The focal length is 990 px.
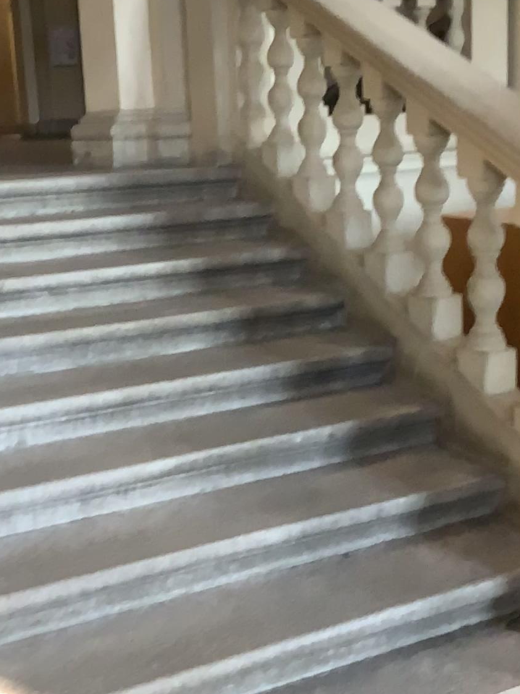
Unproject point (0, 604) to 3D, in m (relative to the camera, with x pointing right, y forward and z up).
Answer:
(-0.65, 2.50, -0.64)

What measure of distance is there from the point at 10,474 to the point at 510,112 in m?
1.81

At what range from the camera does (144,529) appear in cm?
275

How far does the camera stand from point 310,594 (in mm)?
2666

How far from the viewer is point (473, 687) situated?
2504 mm

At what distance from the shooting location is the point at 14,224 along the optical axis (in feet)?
12.7

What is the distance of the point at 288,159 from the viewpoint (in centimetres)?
420

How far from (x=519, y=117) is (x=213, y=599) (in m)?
1.64

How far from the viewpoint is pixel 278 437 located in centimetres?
319

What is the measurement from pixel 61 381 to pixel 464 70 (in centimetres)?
164

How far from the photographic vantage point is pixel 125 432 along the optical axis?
10.1ft

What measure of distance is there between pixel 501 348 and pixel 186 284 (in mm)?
1259

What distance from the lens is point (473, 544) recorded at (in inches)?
116

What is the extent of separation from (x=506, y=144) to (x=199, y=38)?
2108 mm

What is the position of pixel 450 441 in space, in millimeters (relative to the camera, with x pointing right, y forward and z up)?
(630, 3319, -313)

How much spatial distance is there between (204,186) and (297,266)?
0.68 m

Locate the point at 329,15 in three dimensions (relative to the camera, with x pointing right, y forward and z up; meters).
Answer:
(0.26, 3.55, 1.21)

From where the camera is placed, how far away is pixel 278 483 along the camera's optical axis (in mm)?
3017
